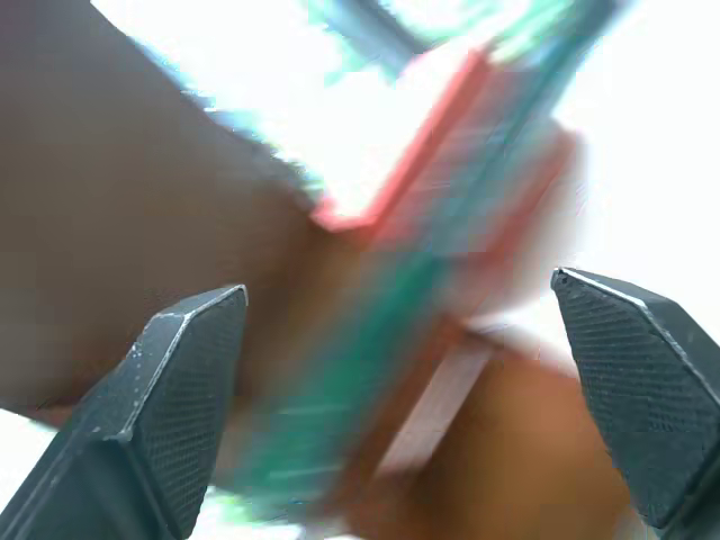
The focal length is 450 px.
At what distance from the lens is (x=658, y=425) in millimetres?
71

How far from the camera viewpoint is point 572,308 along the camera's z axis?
98 millimetres

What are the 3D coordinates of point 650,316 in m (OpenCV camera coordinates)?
(0.048, 0.007, 0.072)

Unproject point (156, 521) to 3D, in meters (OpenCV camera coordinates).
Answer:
(-0.031, 0.038, 0.066)

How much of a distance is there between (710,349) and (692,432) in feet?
0.04

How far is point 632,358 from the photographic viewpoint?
0.08 metres

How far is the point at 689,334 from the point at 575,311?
0.091 ft

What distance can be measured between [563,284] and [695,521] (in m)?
0.05

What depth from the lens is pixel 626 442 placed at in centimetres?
8.0

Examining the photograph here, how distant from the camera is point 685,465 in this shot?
0.214ft

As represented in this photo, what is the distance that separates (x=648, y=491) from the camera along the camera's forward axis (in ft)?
0.24

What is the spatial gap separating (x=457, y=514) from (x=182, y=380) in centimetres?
81.2

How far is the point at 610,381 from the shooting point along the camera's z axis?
0.08 m

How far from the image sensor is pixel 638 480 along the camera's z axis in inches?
2.98

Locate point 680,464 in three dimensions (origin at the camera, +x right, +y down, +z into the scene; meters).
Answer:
(0.048, 0.029, 0.066)

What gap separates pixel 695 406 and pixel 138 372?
0.269ft

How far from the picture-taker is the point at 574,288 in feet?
0.32

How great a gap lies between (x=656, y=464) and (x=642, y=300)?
2.7cm
